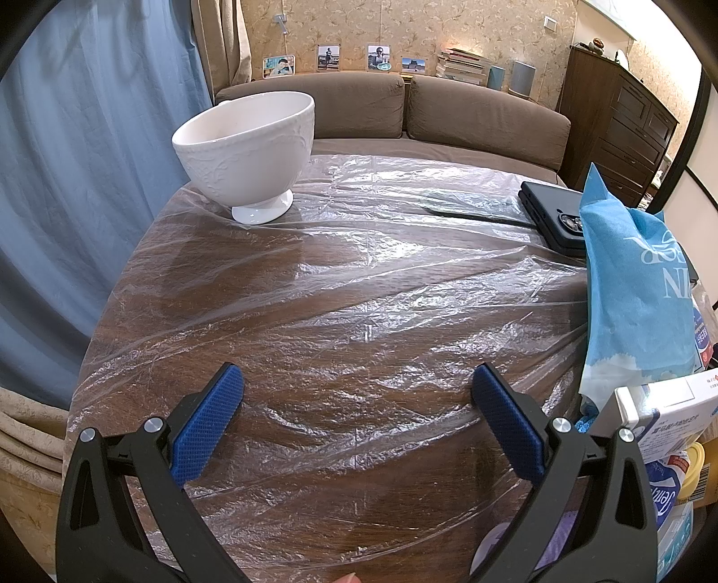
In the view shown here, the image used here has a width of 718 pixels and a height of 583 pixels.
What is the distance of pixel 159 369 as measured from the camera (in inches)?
4.28

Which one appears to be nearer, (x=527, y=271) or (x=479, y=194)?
(x=527, y=271)

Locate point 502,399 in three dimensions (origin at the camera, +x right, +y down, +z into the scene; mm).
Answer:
(50, 37, 80)

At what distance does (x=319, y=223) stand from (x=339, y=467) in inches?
5.16

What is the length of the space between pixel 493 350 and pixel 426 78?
136.7 centimetres

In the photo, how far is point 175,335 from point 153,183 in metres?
0.936

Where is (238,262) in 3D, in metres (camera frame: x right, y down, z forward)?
(-0.066, -0.017, 0.146)

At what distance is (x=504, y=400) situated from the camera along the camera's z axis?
79 millimetres

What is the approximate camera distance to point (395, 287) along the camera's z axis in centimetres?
13.5

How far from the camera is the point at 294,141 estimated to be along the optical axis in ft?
0.403

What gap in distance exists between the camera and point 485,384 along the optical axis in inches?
3.68

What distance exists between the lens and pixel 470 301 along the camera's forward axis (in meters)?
0.130

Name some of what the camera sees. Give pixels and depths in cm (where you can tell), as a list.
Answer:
- light blue wrapper (637, 292)
- round wooden table (314, 485): 8.4 cm
- white footed bowl (247, 148): 11.0 cm

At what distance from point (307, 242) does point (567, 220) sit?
176mm

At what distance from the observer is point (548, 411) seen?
9.4 centimetres

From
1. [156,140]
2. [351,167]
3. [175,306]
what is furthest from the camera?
[156,140]

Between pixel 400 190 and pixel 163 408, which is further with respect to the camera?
pixel 400 190

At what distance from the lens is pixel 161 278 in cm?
14.2
